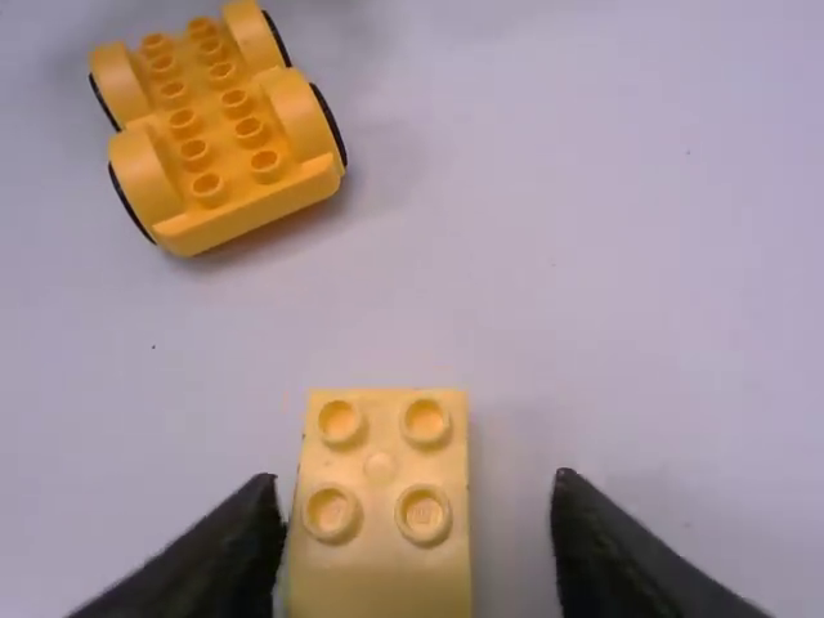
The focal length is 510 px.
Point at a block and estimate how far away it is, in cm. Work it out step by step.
Pixel: (379, 528)
Endpoints: (294, 504), (468, 504)
Size in the image = 468 − 294 = 174 px
True size ≈ 3.0 cm
Depth = focal length × true size ÷ size in the image = 510 × 3.0 ÷ 174 = 8.8 cm
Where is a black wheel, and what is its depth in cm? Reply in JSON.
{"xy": [336, 131], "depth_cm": 14.7}
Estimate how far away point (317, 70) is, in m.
0.194
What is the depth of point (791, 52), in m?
0.170
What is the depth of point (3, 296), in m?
0.152
